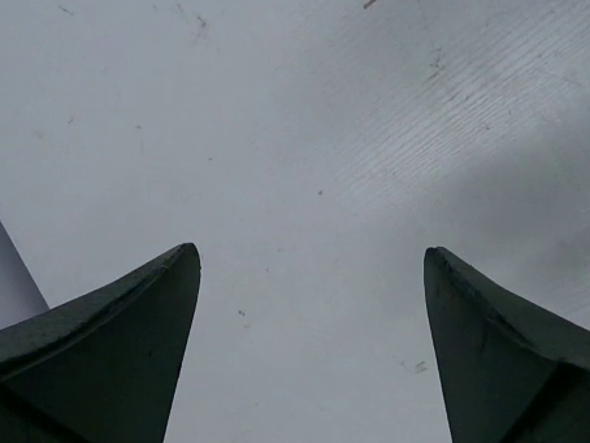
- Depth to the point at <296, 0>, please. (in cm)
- Somewhere near 32.1 cm.
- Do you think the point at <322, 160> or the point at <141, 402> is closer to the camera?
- The point at <141, 402>, I think.
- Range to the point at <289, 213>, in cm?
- Estimated at 35.2 cm.
